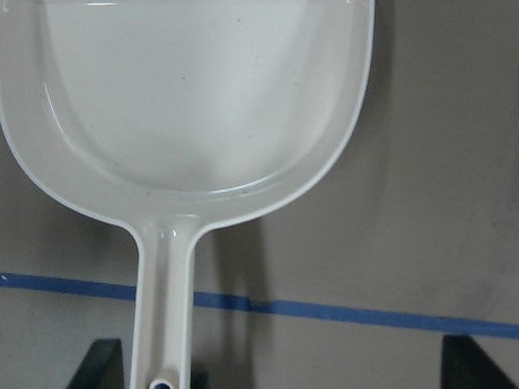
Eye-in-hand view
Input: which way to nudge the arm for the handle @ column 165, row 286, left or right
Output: left
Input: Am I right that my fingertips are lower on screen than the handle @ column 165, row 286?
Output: yes
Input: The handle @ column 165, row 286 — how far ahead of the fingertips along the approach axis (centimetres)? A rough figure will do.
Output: 12
